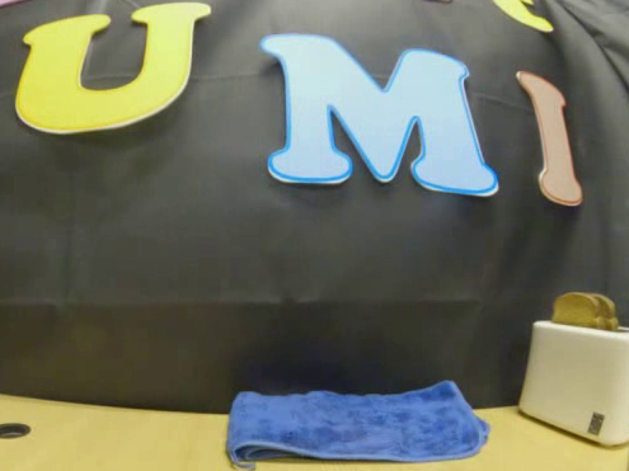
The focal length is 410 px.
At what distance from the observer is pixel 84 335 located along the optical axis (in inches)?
20.31

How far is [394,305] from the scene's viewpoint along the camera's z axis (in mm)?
620

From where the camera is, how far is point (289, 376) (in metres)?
0.582

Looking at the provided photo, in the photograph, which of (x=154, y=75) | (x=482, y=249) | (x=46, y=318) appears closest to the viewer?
(x=46, y=318)

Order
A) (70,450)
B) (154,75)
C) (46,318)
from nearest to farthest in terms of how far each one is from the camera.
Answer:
(70,450)
(46,318)
(154,75)

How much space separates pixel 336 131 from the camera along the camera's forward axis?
647mm

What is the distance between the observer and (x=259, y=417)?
0.479 meters

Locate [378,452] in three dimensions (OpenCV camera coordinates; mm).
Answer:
(95, 287, 421)

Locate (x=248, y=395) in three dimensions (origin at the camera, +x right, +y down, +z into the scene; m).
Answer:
(-0.093, 0.276, 0.562)

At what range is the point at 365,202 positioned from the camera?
0.634 meters

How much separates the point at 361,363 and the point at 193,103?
547mm

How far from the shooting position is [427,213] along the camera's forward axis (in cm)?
64.7

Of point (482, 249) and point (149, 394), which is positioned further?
point (482, 249)

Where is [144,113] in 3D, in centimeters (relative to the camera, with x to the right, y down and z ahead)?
(-24.8, -22.9, 57.0)

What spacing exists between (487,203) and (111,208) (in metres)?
0.619

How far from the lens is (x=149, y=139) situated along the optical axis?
1.933 feet

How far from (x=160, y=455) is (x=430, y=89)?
2.563 feet

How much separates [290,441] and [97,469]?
9.04 inches

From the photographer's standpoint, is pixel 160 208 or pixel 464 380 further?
pixel 464 380

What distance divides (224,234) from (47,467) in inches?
17.07

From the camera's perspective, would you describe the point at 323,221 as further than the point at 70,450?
Yes

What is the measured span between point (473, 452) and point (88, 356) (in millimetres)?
583

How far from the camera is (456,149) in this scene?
0.663 m
